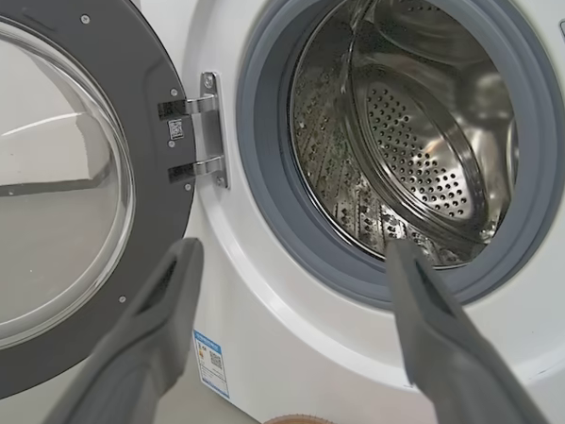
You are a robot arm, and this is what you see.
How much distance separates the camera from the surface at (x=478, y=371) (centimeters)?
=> about 7.1 centimeters
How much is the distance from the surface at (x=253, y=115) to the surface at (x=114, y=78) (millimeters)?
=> about 151 millimeters
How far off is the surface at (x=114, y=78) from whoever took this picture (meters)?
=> about 0.468 meters
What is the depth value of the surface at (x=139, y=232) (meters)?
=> about 0.523 meters
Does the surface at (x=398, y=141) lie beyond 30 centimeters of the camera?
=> yes
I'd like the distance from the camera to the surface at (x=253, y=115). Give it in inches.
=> about 20.7 inches
